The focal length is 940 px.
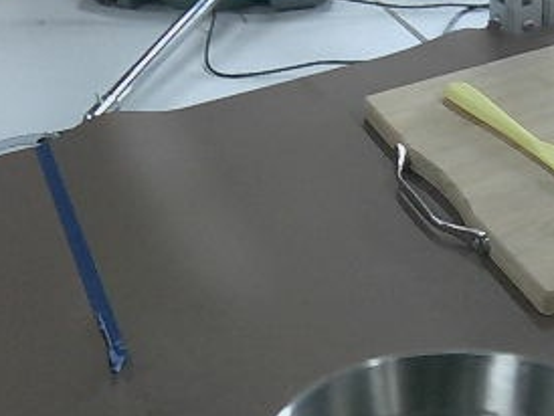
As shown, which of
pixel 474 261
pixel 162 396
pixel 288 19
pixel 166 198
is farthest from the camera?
pixel 288 19

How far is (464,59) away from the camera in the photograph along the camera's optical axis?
716mm

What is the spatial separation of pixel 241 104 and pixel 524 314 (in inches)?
11.69

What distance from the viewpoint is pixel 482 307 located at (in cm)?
49.6

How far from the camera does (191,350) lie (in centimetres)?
49.5

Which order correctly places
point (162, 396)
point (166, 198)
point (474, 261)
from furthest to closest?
point (166, 198) → point (474, 261) → point (162, 396)

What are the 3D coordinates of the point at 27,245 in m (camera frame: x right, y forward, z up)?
(-0.149, 0.586, -0.023)

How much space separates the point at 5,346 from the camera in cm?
51.4

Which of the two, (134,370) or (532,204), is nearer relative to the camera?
(134,370)

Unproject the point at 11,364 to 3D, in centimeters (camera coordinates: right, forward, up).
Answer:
(-13.7, 50.2, -8.1)

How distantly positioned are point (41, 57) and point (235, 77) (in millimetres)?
225

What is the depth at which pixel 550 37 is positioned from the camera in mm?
724

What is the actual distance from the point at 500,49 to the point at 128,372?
398 millimetres

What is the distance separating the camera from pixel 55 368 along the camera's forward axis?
19.49 inches

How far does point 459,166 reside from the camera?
22.78 inches

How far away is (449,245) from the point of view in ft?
1.781

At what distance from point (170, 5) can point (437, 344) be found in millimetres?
722

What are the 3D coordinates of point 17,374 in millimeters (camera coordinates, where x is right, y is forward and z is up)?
(-132, 496, -86)

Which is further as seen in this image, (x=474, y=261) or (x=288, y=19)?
(x=288, y=19)

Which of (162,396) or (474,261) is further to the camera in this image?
(474,261)

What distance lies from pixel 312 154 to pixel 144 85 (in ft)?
1.196

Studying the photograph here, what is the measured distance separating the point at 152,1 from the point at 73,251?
59.0 cm

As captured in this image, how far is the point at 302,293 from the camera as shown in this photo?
1.713 feet
